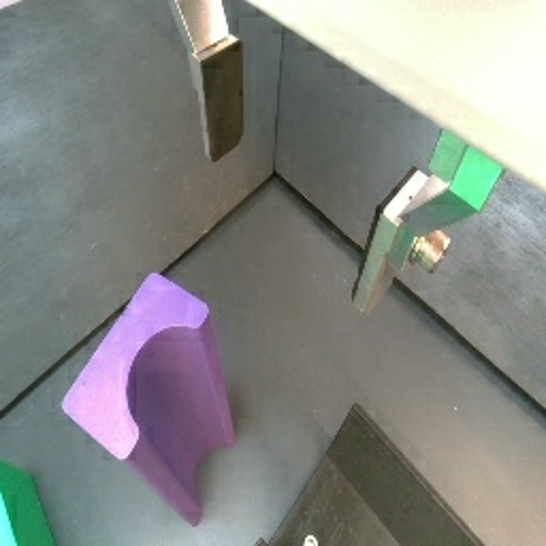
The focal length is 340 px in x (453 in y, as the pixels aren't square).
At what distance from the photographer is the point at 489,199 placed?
0.960ft

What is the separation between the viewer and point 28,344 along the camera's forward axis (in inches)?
11.29

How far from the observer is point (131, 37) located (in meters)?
0.317

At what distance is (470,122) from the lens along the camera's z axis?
2.48 inches

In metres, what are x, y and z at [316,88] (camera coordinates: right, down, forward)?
(0.058, -0.161, 0.382)

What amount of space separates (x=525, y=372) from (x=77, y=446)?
14.84 inches

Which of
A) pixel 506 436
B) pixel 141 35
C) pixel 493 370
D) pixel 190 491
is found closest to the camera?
pixel 190 491

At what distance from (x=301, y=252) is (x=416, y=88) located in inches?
11.60

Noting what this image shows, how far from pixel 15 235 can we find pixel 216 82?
0.771 feet

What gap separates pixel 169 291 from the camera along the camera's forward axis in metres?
0.160

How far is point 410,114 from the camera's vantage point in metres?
0.329

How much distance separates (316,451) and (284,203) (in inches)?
8.36

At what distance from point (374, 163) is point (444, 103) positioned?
299 millimetres

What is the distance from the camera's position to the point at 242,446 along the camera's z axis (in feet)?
0.892

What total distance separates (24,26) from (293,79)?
0.264 meters

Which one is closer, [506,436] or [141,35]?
[506,436]

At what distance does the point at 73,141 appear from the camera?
297 millimetres

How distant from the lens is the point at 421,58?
0.065 m

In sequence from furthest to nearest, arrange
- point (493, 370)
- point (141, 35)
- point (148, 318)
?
1. point (141, 35)
2. point (493, 370)
3. point (148, 318)

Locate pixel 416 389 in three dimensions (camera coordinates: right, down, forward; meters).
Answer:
(0.132, 0.075, 0.292)

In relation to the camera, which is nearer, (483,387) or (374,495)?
(374,495)

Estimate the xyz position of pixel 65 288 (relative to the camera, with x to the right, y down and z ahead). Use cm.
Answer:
(-18.2, 0.9, 29.9)
